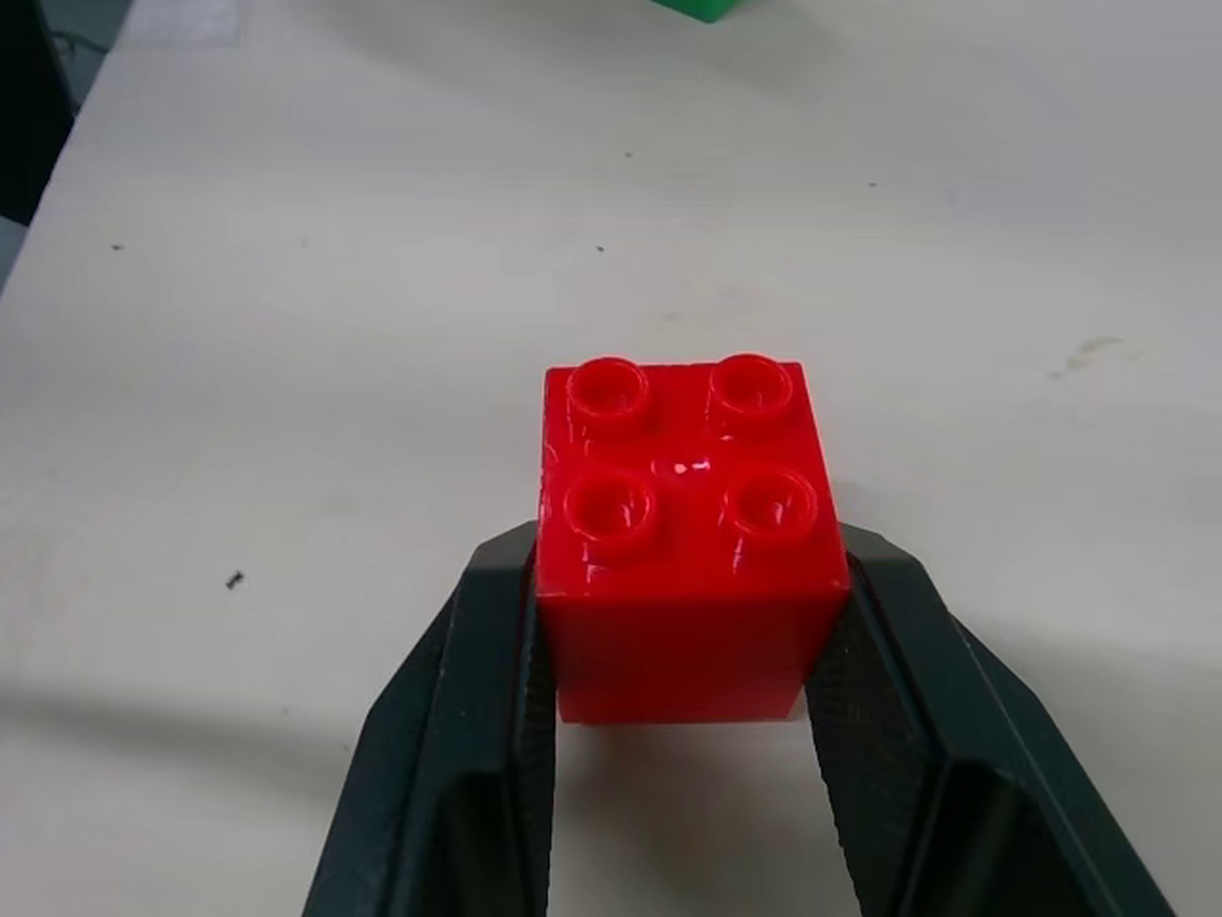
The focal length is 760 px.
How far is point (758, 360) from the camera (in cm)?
8.4
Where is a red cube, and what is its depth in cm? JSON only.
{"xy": [694, 572], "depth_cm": 7.3}
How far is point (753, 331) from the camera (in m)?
0.131
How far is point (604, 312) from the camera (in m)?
0.133
